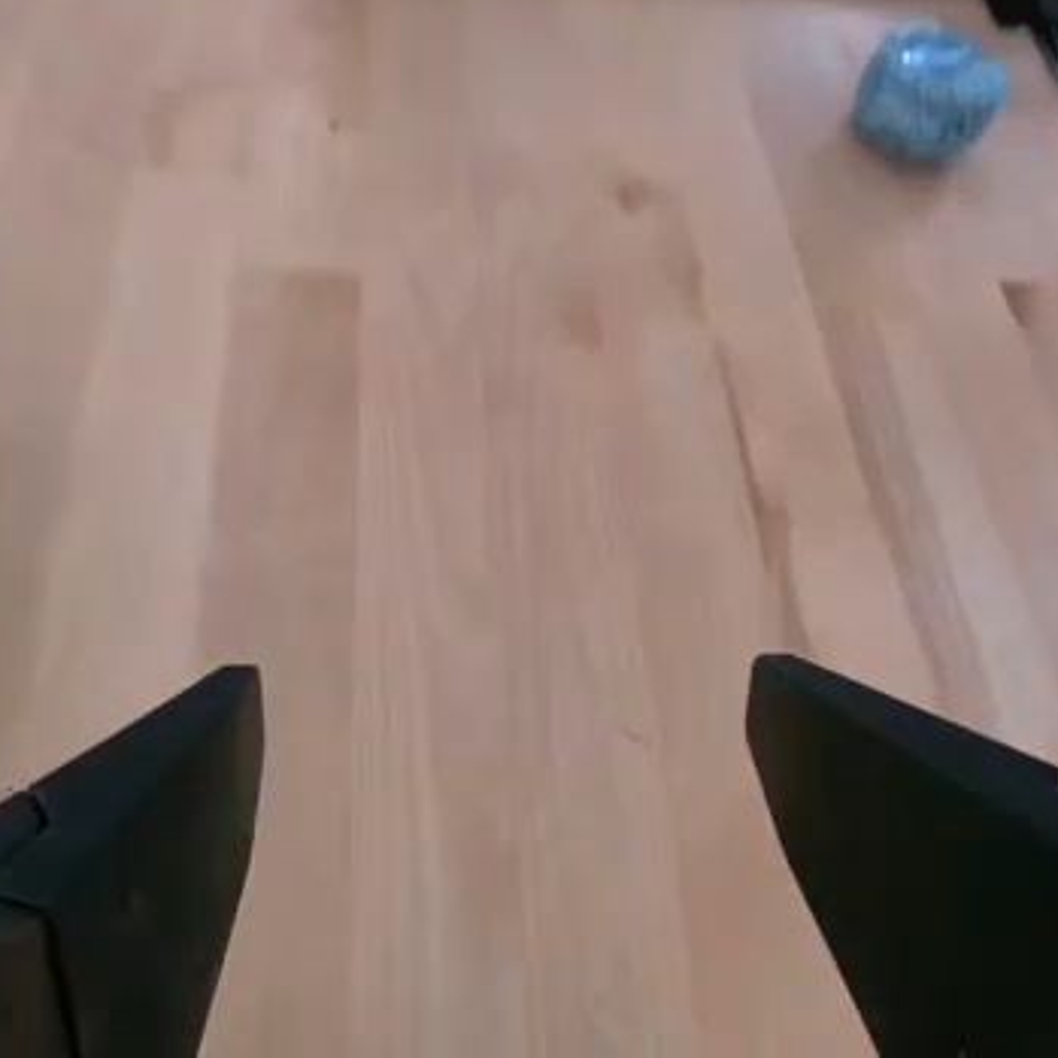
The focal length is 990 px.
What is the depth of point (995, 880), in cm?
6.8
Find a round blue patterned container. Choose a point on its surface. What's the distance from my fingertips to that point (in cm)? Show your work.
Where the fingertips would meet: at (499, 694), depth ≈ 11.0 cm
Round blue patterned container: at (935, 89), depth ≈ 44.1 cm
Forward = object depth − fingertip depth = 44.1 − 11.0 = 33.1 cm
Right of the fingertips ≈ 22.9 cm
Down from the fingertips ≈ -21.5 cm
Total distance = √(forward² + right² + down²) = √(33.1² + 22.9² + (-21.5)²) = 45.6 cm
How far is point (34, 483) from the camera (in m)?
0.313
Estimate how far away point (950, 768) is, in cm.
7.6
